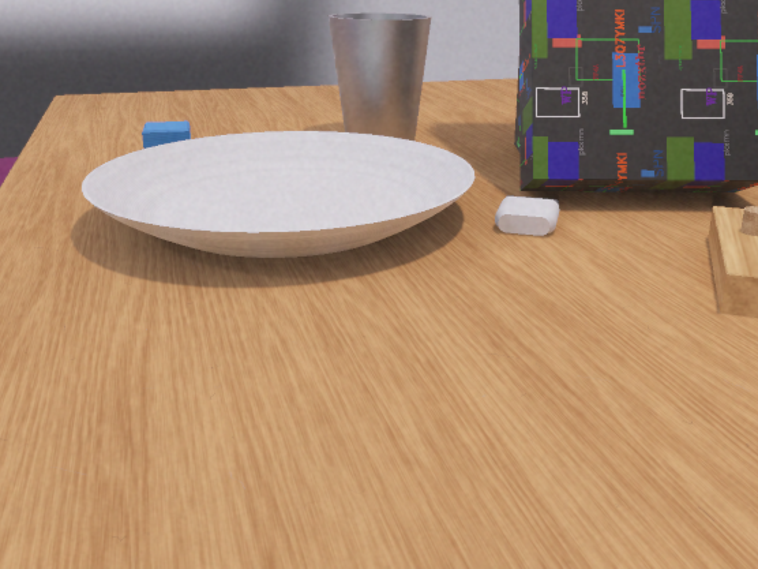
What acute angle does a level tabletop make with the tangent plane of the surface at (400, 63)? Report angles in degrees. about 83°
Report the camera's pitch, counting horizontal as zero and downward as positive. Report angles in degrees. about 23°
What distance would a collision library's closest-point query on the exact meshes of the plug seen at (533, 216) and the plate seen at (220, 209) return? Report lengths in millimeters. about 19 millimeters
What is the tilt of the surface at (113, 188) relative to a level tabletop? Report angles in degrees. about 37°
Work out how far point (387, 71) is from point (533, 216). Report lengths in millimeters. about 195 millimeters
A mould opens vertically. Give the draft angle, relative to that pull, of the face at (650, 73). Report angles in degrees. about 24°
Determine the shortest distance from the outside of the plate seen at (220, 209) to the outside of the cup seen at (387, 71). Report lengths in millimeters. about 58 millimeters
